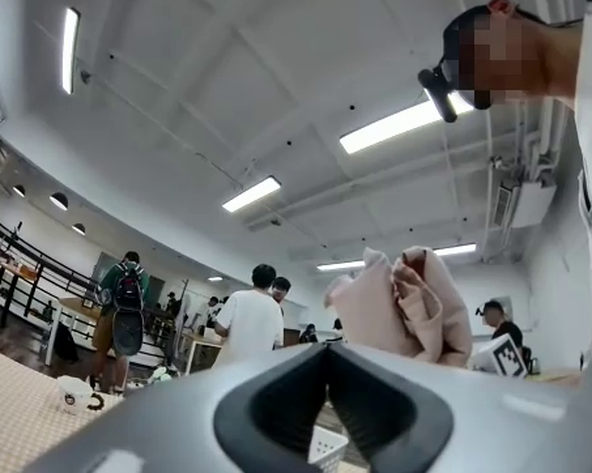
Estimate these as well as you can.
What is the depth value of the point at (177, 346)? 2.61m.
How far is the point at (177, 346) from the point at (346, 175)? 3.78m.
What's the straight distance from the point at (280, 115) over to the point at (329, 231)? 2.46m.
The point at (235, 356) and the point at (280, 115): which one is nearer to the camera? The point at (235, 356).
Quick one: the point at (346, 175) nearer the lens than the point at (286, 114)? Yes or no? No.
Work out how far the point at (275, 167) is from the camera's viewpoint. 3.22m.
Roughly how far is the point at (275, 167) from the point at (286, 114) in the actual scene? 0.95m.
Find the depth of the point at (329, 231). 4.14m.
